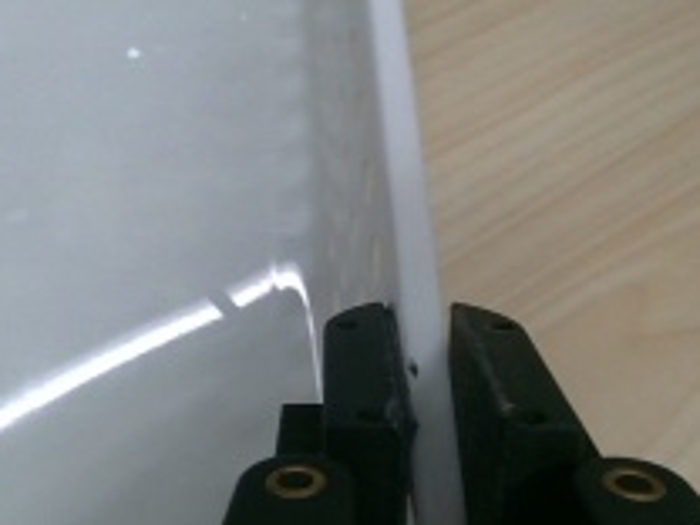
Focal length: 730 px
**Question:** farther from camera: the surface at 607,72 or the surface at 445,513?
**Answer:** The surface at 607,72

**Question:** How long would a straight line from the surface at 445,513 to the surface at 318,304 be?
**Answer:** 9.9 centimetres

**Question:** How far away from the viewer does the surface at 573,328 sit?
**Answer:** 18.0 centimetres

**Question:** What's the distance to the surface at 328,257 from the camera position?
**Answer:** 18.5 centimetres

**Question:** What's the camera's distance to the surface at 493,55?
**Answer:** 21.8 centimetres

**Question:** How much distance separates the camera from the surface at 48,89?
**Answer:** 20.4 centimetres

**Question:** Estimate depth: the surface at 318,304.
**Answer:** 17.9 centimetres

